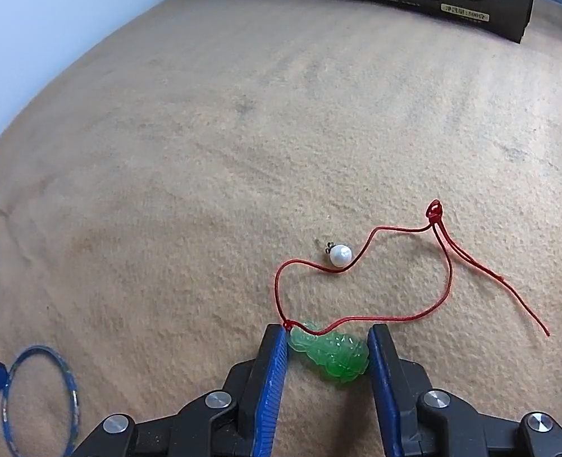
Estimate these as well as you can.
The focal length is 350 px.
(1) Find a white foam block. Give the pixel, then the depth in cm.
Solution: This photo doesn't show any white foam block.
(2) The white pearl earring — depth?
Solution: About 13.4 cm
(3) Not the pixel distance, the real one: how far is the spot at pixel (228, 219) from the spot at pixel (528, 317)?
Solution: About 13.8 cm
